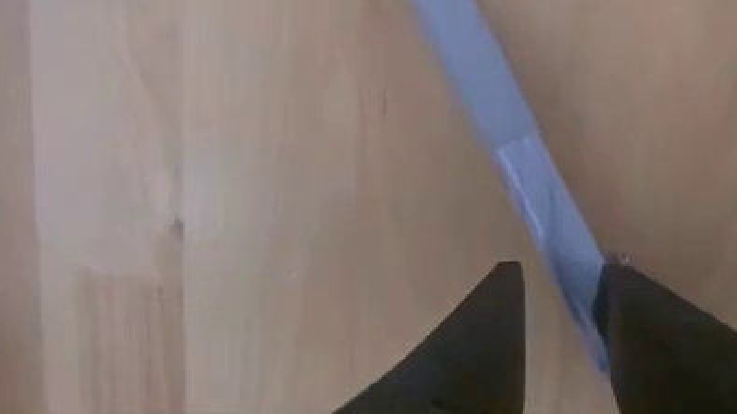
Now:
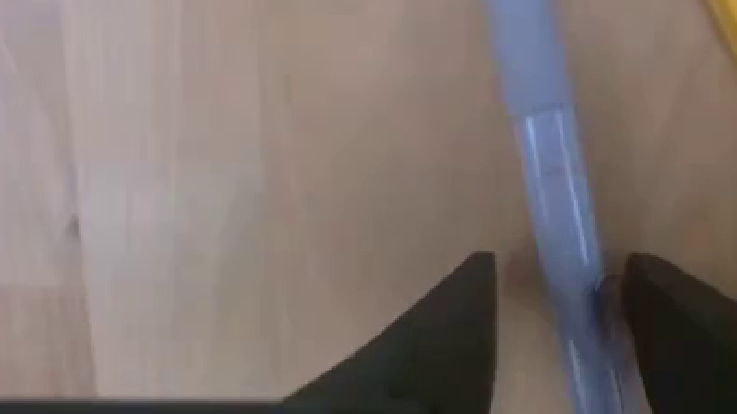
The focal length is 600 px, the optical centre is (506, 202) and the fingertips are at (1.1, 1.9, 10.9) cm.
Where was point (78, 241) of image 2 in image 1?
[181, 237]
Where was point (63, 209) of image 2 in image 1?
[168, 207]
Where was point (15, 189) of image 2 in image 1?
[130, 187]
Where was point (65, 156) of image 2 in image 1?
[178, 161]
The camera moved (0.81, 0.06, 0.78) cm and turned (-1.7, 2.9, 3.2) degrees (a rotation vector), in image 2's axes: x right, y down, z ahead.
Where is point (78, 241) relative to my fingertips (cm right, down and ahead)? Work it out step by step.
In image 1: (181, 237)
Lens distortion: small
Without the rotation = (181, 237) rotated by (1.7, -2.9, -3.2) degrees = (143, 239)
Parallax in x = 143 - 78 = 65 px
Pixels from centre = 143 - 506 = -363 px
Depth = (focal length × move right - pixels from centre × move ahead) / parallax = (600 × 0.81 - (-363) × 0.78) / 65 = (486 - (-283.14)) / 65 = 769.14 / 65 = 11.8 cm
Right of the camera = (x - centre x) × depth / focal length = (78 - 506) × 11.8 / 600 = -8.4 cm
Down from the camera = (y - centre y) × depth / focal length = (241 - 202) × 11.8 / 600 = 0.8 cm
Offset = (right, down, depth) - fingertips = (-8.4, 0.8, 11.8) - (1.1, 1.9, 10.9) = (-9.5, -1.1, 0.9) cm
Between the fingers? no
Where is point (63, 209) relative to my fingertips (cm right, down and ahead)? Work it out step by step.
In image 1: (168, 207)
Lens distortion: small
Without the rotation = (168, 207) rotated by (1.7, -2.9, -3.2) degrees = (127, 209)
Parallax in x = 127 - 63 = 64 px
Pixels from centre = 127 - 506 = -379 px
Depth = (focal length × move right - pixels from centre × move ahead) / parallax = (600 × 0.81 - (-379) × 0.78) / 64 = (486 - (-295.62)) / 64 = 781.62 / 64 = 12.2 cm
Right of the camera = (x - centre x) × depth / focal length = (63 - 506) × 12.2 / 600 = -9.0 cm
Down from the camera = (y - centre y) × depth / focal length = (209 - 202) × 12.2 / 600 = 0.1 cm
Offset = (right, down, depth) - fingertips = (-9.0, 0.1, 12.2) - (1.1, 1.9, 10.9) = (-10.1, -1.8, 1.3) cm
Between the fingers? no
